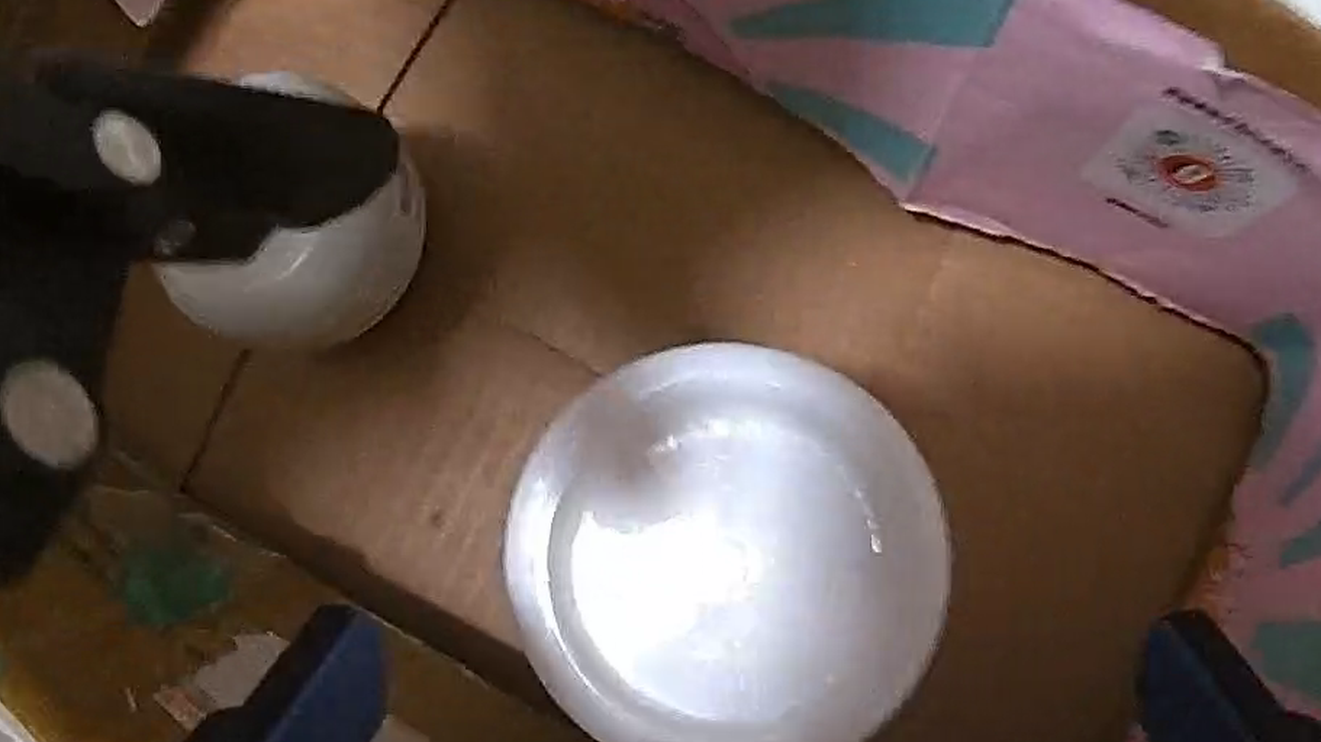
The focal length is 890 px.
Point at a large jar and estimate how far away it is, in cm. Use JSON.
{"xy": [733, 563], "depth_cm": 12.7}
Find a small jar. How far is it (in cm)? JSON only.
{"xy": [319, 283], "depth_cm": 14.4}
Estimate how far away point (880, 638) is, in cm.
12.3
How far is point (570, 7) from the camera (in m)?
0.19
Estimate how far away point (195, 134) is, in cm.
7.0
